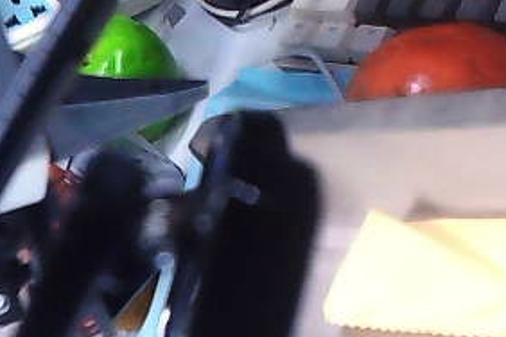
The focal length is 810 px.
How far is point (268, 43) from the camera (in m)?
0.500
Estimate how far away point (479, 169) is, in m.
0.264
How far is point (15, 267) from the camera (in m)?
0.300
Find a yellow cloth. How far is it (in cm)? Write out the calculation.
Position in the image: (438, 276)
Edges: (452, 336), (454, 219)
Size in pixels = √((454 - 452)² + (336 - 219)²) = 117 px
Real size ≈ 4.2 cm
Depth = focal length × real size / size in pixels = 810 × 4.2 / 117 = 29.1 cm
